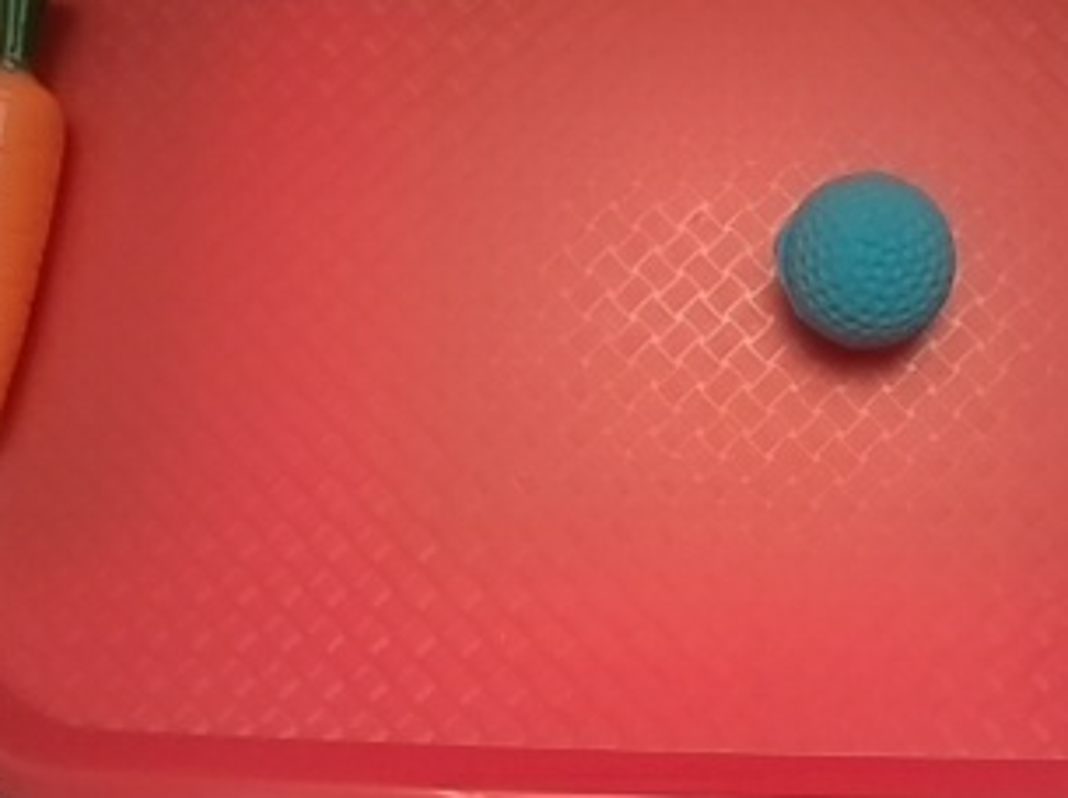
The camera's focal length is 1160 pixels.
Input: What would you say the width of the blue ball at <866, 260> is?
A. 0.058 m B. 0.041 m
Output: B
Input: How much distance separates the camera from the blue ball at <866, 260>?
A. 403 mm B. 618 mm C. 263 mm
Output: C
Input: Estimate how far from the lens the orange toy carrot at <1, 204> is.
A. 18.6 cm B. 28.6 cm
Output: B
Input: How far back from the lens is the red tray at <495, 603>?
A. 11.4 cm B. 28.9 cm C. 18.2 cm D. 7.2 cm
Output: B
